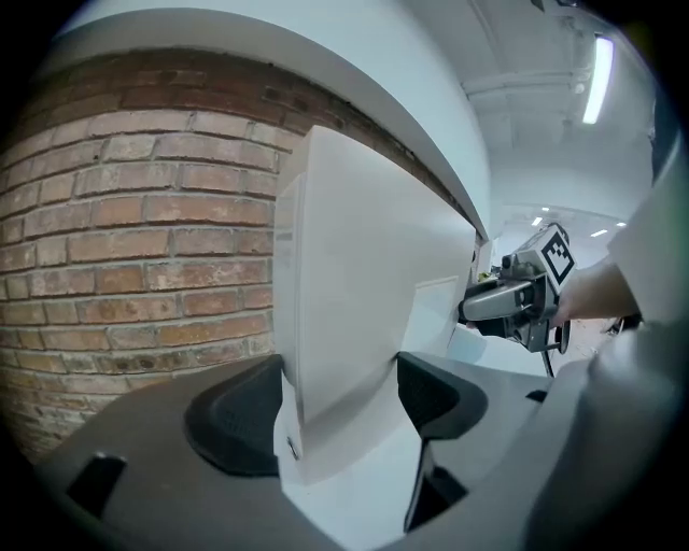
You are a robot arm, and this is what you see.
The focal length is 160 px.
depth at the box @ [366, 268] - 7 cm
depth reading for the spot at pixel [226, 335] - 29 cm
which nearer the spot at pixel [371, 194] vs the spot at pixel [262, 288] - the spot at pixel [371, 194]
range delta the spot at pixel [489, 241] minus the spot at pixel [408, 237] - 205 cm
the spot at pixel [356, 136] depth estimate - 40 cm
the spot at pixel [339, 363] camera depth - 7 cm
